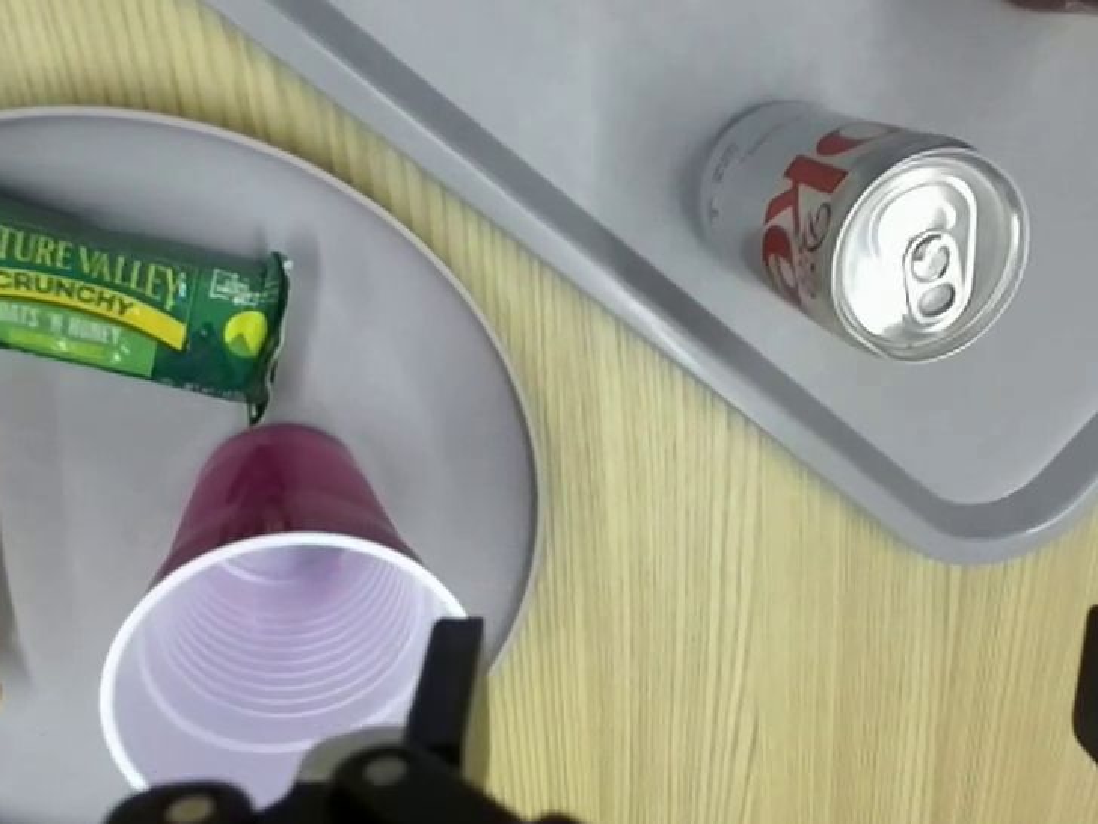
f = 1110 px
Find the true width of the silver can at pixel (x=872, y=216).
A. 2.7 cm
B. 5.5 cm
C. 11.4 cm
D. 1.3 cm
B
